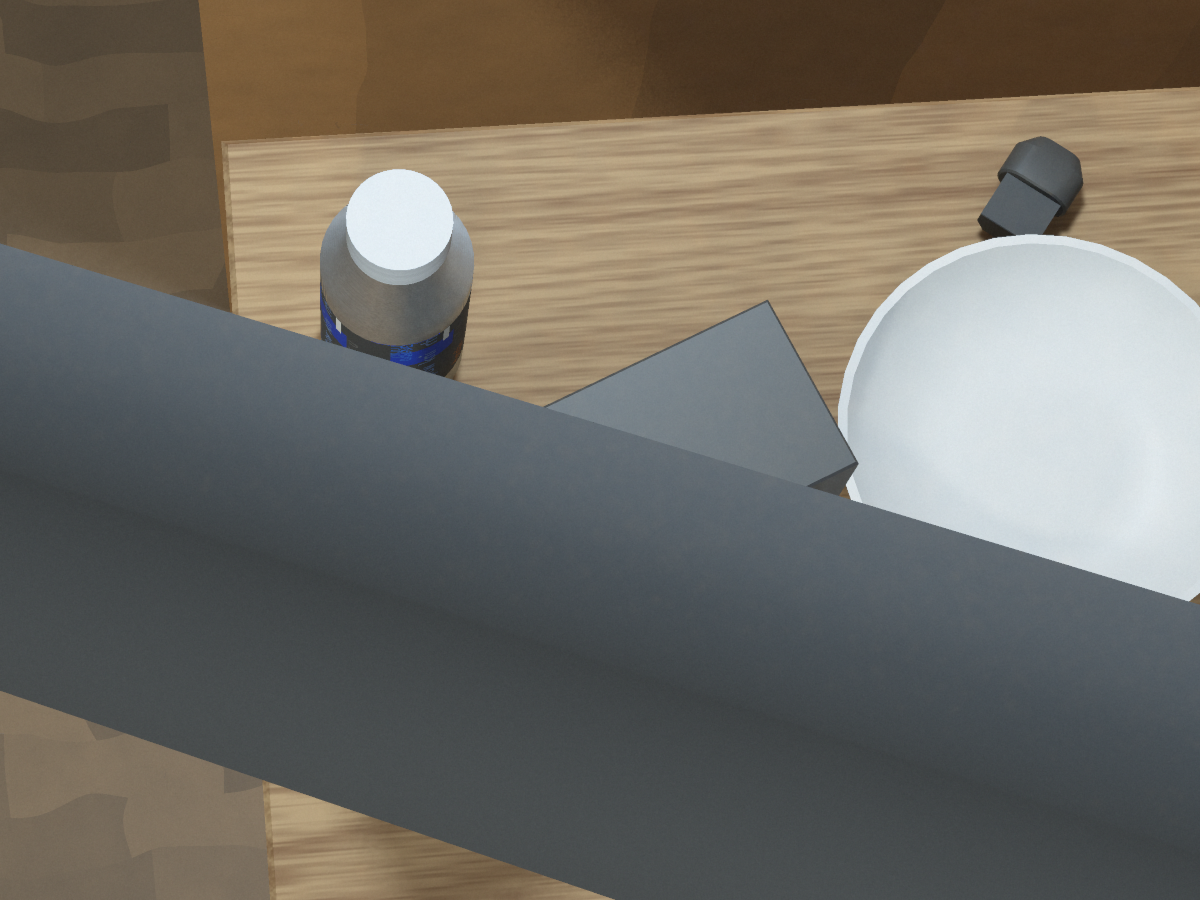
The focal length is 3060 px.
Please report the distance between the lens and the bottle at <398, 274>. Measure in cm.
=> Roughly 85.5 centimeters from the viewpoint.
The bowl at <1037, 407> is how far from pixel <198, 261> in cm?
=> Around 92.6 centimeters.
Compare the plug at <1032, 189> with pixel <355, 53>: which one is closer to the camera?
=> Going with the plug at <1032, 189>.
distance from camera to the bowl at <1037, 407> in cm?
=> 97.2 centimeters from the camera.
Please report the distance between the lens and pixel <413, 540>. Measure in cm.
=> Looks like 46.3 centimeters.
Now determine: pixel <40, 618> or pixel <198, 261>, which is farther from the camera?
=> I think pixel <198, 261>.
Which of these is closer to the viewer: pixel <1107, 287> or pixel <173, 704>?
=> Pixel <173, 704>.
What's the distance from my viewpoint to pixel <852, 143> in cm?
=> Somewhere near 99.6 centimeters.
